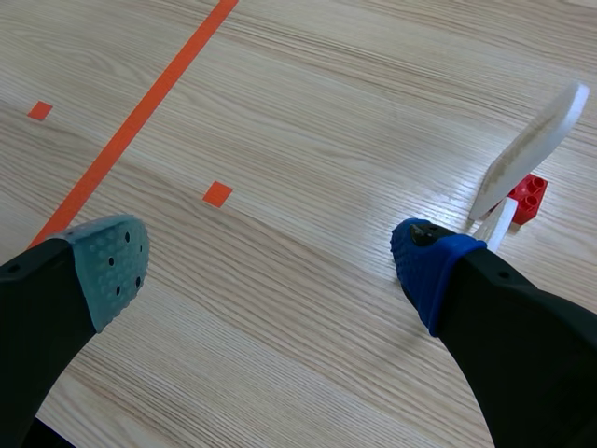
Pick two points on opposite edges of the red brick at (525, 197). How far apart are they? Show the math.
Physical size ≈ 3.9 cm
Edge pixels: (515, 224), (534, 175)
Size in pixels = √((534 - 515)² + (224 - 175)²) = 53 px
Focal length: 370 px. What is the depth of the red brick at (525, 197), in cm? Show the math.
Distance = focal length · physical size / size in pixels = 370 · 3.9 / 53 = 27.2 cm
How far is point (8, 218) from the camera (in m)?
0.326
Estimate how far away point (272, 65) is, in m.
0.363
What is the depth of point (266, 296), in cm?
28.3
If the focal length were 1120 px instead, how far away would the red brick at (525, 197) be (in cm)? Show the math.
Distance = focal length · physical size / size in pixels = 1120 · 3.9 / 53 = 82.4 cm
